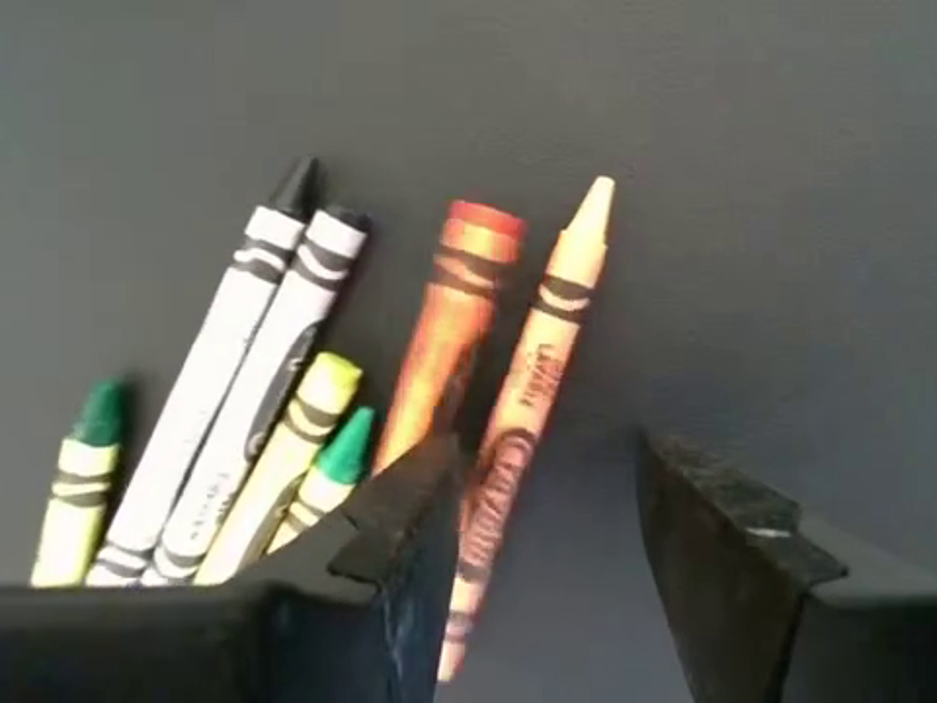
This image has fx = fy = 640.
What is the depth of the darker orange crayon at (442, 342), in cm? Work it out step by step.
Actual size: about 1.1 cm
Endpoints: (412, 333), (476, 353)
Apparent size = sqrt((476 - 412)^2 + (353 - 333)^2) = 67 px
Depth = focal length * actual size / apparent size = 640 * 1.1 / 67 = 10.5 cm
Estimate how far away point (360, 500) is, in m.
0.078
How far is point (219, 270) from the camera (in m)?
0.116
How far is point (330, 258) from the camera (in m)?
0.106
